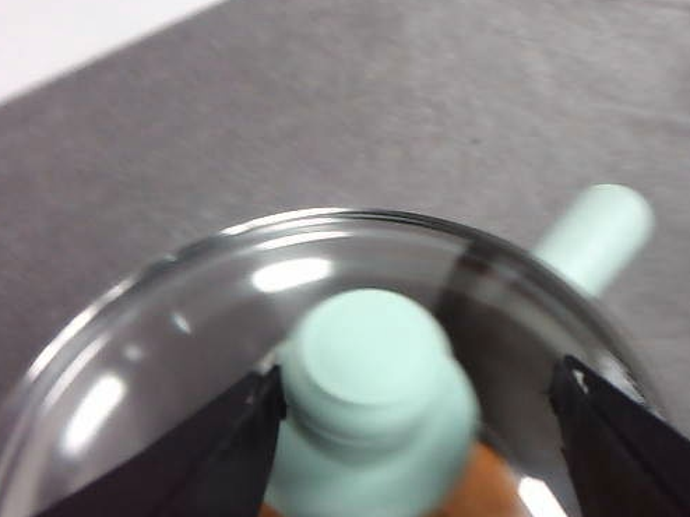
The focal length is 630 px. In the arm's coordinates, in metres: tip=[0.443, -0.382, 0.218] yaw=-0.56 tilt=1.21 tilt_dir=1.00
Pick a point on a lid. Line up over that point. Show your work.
Lid: at (183, 327)
Where the gripper would land: (424, 379)
Error right in the image ≈ -0.068 m
Error up in the image ≈ 0.047 m
Image right, in the arm's axes = (cos(yaw), sin(yaw)) = (cos(-0.56), sin(-0.56)) = (0.847, -0.531)
Image up, in the arm's axes = (-sin(yaw), cos(yaw)) = (0.531, 0.847)
Move = error right × image right + error up × image up = -0.068 × (0.847, -0.531) + 0.047 × (0.531, 0.847) = (-0.033, 0.076) m
Goal = tip + move = (0.443, -0.382) + (-0.033, 0.076) = (0.410, -0.306) m
Distance to move = √((-0.033)² + 0.076²) = 0.083 m
Lined up already (within 0.02 m)? 0.083 ≥ 0.02, so no
